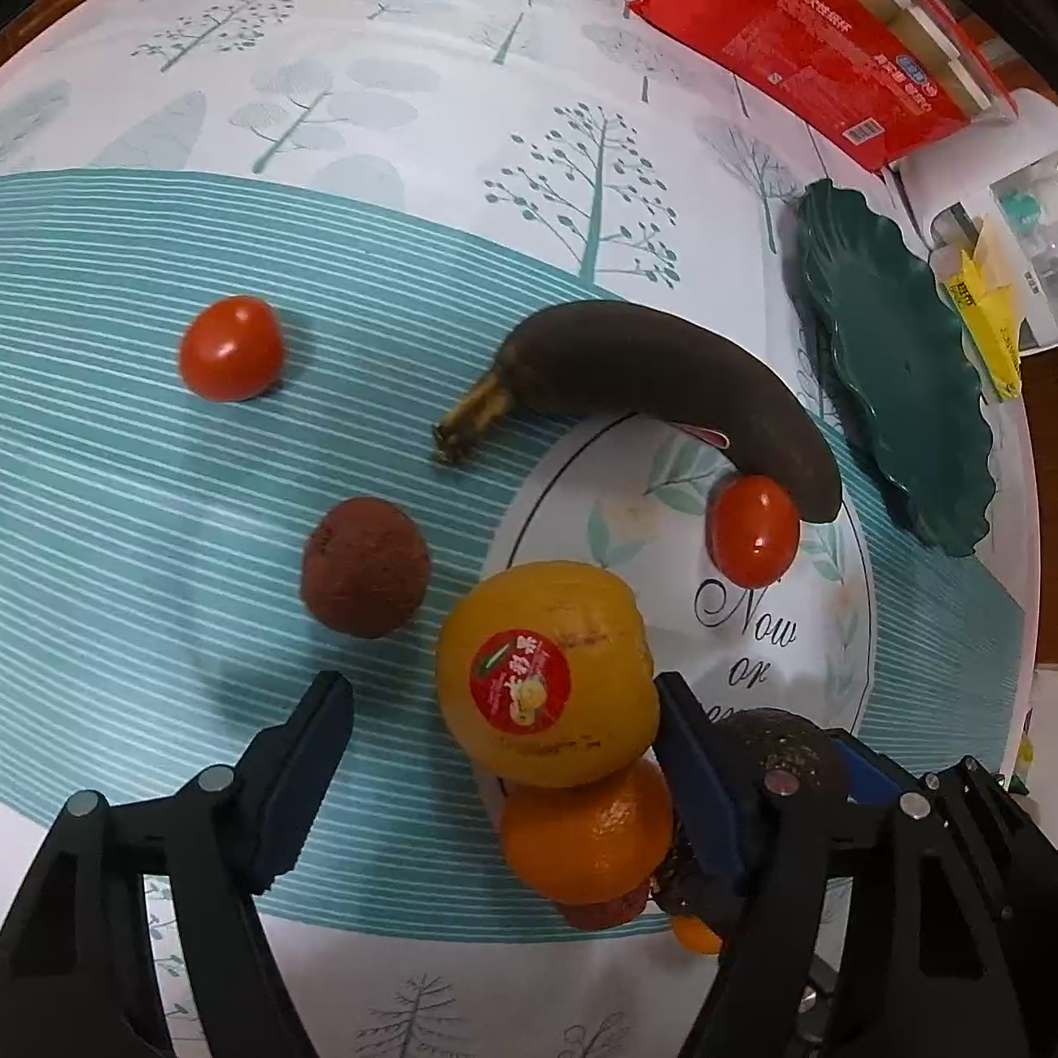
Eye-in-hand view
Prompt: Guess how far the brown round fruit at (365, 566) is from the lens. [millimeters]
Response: 102 millimeters.

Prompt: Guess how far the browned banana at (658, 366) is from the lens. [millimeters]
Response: 130 millimeters.

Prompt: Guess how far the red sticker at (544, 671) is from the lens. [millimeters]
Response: 87 millimeters.

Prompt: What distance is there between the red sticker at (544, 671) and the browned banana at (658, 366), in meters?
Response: 0.093 meters.

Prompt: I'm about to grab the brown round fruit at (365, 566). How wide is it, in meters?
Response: 0.029 meters.

